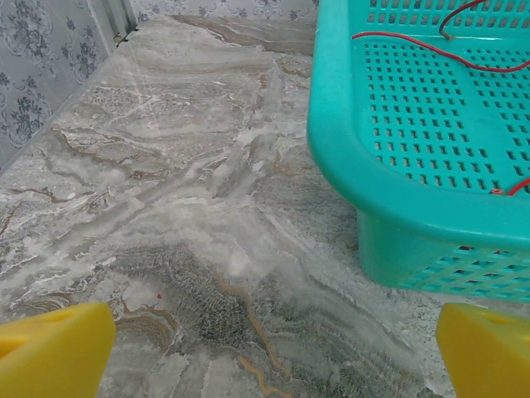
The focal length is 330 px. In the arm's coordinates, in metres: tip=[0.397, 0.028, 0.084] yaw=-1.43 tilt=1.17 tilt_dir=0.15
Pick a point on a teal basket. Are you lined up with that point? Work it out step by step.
Teal basket: at (415, 133)
Going straight down, the gripper lands at: (274, 379)
Gap right in the image ≈ 0.105 m
Gap up in the image ≈ 0.162 m
Image right, in the arm's axes = (cos(yaw), sin(yaw)) = (cos(-1.43), sin(-1.43)) = (0.140, -0.990)
Image up, in the arm's axes = (-sin(yaw), cos(yaw)) = (0.990, 0.140)
Move = gap right × image right + gap up × image up = 0.105 × (0.140, -0.990) + 0.162 × (0.990, 0.140) = (0.175, -0.081) m
New position = tip + move = (0.397, 0.028) + (0.175, -0.081) = (0.572, -0.053) m
Length of the move = √(0.175² + (-0.081)²) = 0.193 m
Lined up (within 0.02 m)? 0.193 ≥ 0.02, so no
